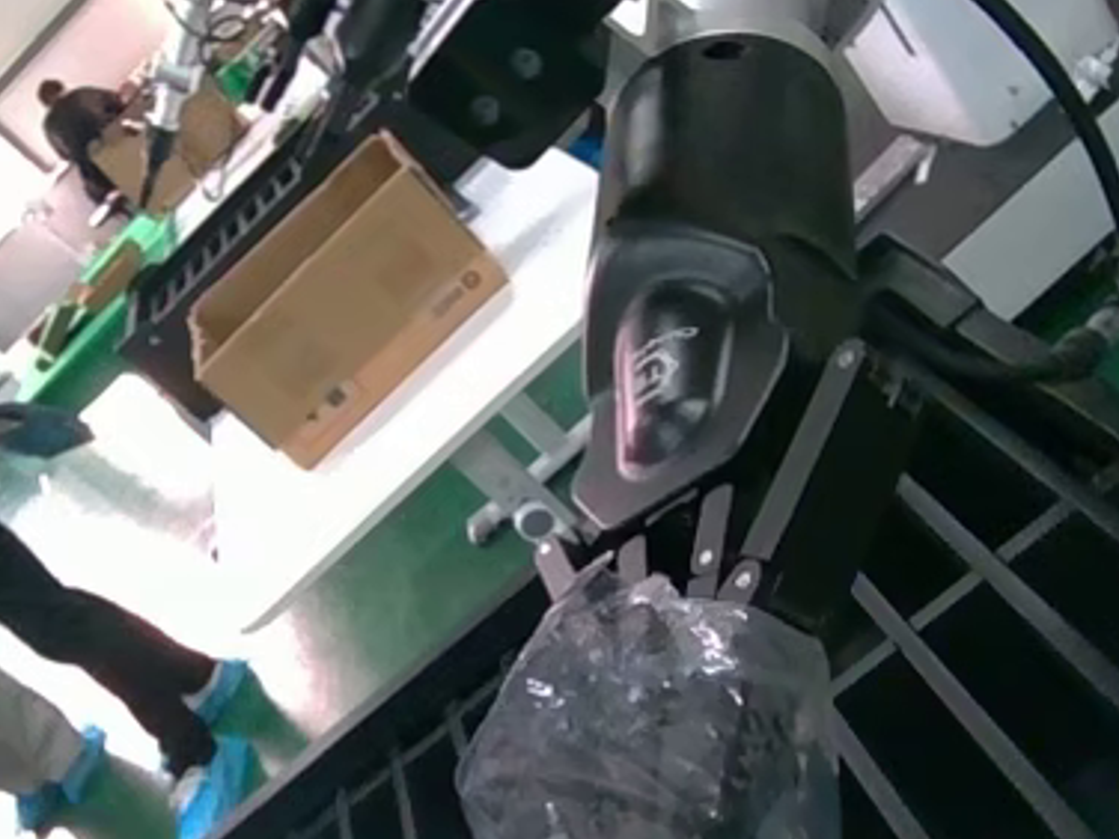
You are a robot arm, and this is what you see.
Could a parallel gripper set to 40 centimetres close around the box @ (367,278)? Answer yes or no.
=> Yes
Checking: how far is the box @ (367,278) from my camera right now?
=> 116.6 centimetres
